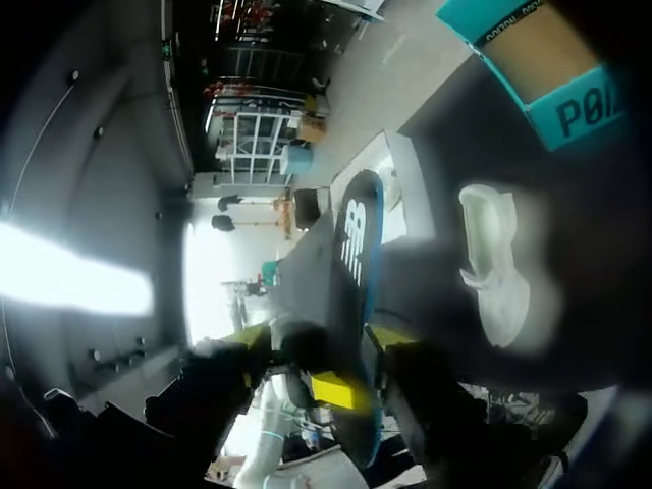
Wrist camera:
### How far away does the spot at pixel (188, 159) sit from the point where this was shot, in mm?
Depth: 3931 millimetres.

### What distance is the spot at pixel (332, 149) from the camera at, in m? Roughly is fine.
Somewhere near 2.80 metres.

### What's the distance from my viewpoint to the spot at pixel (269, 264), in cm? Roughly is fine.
303 centimetres or so.

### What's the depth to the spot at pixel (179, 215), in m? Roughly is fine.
4.19 metres.

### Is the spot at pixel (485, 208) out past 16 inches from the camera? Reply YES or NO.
NO.

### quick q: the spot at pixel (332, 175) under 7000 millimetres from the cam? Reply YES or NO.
YES.

